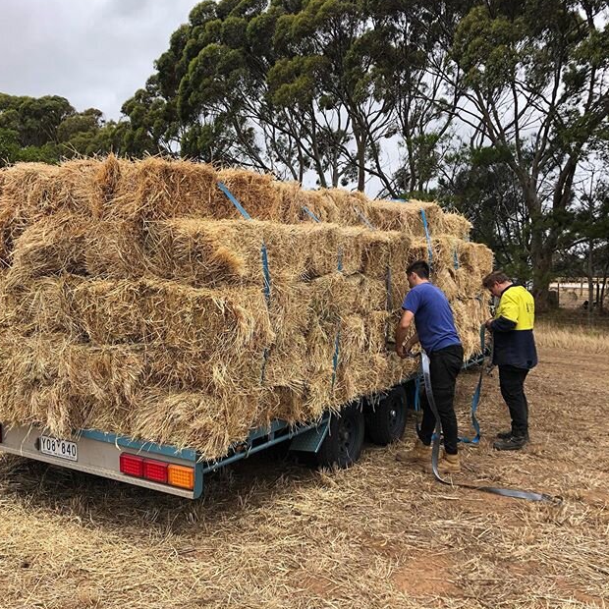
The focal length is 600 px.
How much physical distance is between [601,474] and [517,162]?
18517mm

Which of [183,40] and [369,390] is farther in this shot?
[183,40]

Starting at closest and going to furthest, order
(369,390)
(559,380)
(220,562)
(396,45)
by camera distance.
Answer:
(220,562)
(369,390)
(559,380)
(396,45)

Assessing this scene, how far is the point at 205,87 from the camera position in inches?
989

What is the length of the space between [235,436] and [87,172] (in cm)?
222

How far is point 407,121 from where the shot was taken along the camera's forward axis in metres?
25.9

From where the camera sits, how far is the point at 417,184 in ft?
80.0

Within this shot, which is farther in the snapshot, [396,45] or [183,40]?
[183,40]

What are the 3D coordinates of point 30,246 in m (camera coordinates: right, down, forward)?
(-2.02, -0.43, 4.43)

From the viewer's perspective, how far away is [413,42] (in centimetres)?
2227

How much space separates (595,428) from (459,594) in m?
4.76

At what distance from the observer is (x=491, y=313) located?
9.73m

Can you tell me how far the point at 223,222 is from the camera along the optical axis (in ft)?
13.6

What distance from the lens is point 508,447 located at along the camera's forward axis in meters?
6.60

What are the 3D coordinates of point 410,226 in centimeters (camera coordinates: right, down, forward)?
(134, -99, 761)

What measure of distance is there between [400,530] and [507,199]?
2433cm

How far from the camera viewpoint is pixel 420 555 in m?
4.07

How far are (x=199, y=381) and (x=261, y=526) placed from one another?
1255mm

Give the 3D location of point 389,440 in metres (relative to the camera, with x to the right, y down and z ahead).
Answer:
(0.93, 1.49, 6.59)

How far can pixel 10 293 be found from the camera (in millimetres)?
4597

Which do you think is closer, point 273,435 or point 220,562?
point 220,562

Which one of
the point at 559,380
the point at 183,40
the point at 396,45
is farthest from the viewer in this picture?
the point at 183,40

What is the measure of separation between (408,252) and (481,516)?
2.95 metres
